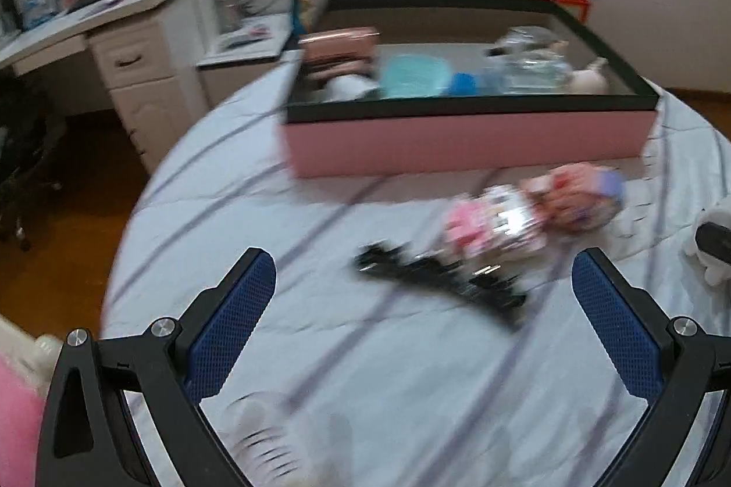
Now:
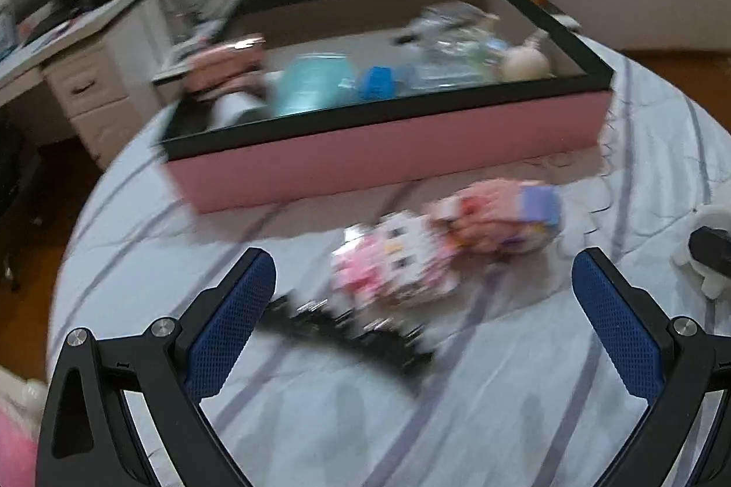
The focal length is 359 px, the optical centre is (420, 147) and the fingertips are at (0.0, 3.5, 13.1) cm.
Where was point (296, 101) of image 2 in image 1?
[402, 88]
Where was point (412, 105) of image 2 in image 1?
[501, 103]
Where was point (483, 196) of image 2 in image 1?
[572, 173]
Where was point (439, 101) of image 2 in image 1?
[522, 103]
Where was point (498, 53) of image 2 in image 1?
[566, 72]
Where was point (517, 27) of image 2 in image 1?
[580, 52]
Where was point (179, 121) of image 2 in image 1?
[296, 91]
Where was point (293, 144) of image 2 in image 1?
[401, 124]
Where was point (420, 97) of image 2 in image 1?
[508, 98]
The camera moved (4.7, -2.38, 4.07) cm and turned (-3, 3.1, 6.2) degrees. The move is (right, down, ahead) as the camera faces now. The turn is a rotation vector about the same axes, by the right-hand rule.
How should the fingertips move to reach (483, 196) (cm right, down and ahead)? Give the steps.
Same point in image 1: (572, 173)
Lens distortion: too large to triangulate
Estimated depth ≈ 14.5 cm
Right of the camera = (x - centre x) * depth / focal length = (483 - 420) * 14.5 / 359 = 2.5 cm
Down from the camera = (y - centre y) * depth / focal length = (196 - 147) * 14.5 / 359 = 2.0 cm
From the fingertips = (right, down, depth) - fingertips = (2.5, 2.0, 14.5) - (0.0, 3.5, 13.1) = (2.5, -1.5, 1.4) cm
Would closing now pinch that exact spot? no
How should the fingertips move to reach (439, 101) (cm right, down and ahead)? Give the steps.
Same point in image 1: (522, 103)
Lens distortion: too large to triangulate
Estimated depth ≈ 18.1 cm
Right of the camera = (x - centre x) * depth / focal length = (439 - 420) * 18.1 / 359 = 1.0 cm
Down from the camera = (y - centre y) * depth / focal length = (101 - 147) * 18.1 / 359 = -2.3 cm
From the fingertips = (right, down, depth) - fingertips = (1.0, -2.3, 18.1) - (0.0, 3.5, 13.1) = (1.0, -5.8, 5.0) cm
Would closing now pinch that exact spot? no
